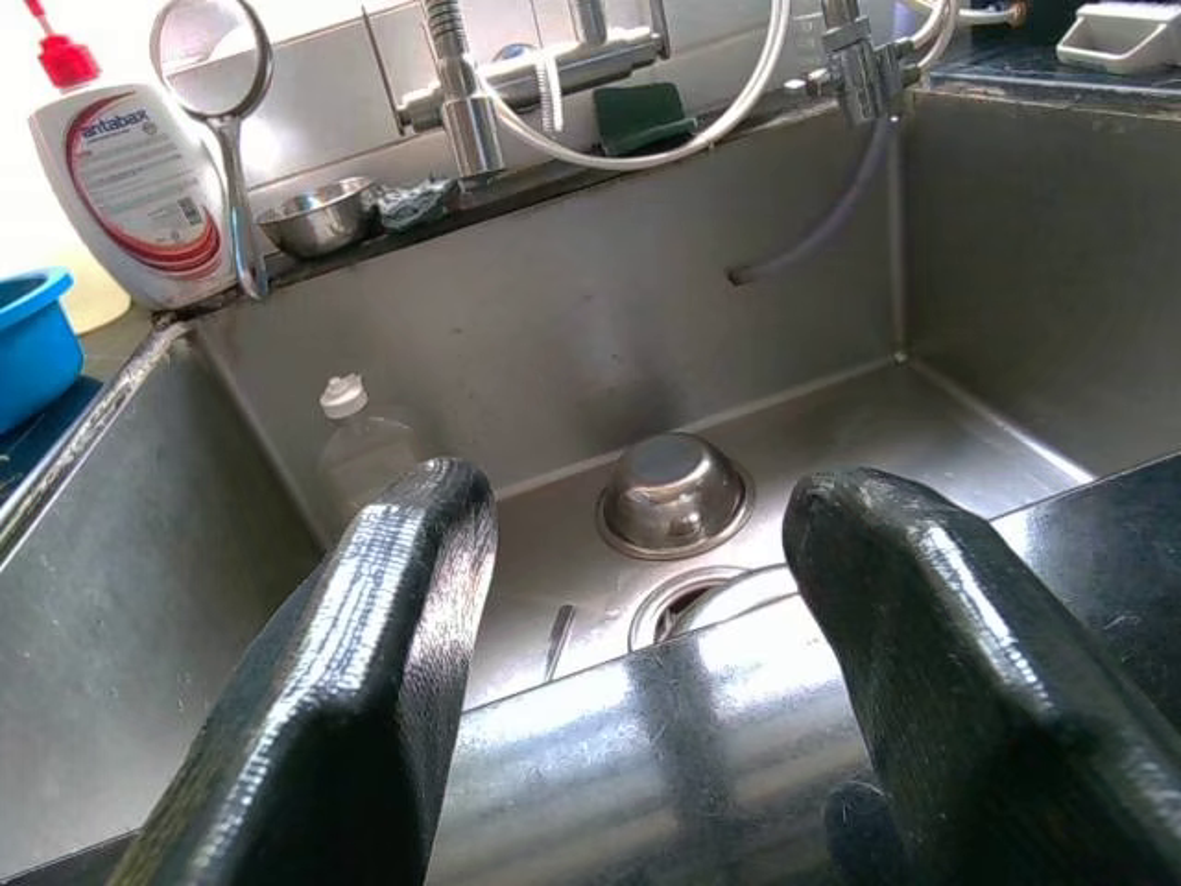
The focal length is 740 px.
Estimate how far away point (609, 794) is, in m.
0.114
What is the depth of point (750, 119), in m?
0.530
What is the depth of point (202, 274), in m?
0.486
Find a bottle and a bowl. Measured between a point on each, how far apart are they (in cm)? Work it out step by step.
Bottle: at (130, 167), depth ≈ 45.3 cm
Bowl: at (325, 220), depth ≈ 49.4 cm
Offset across the image ≈ 11.0 cm
Depth offset = 49.4 - 45.3 = 4.1 cm
Total distance = √(offset across the image² + depth offset²) = √(11.0² + 4.1²) = 11.7 cm
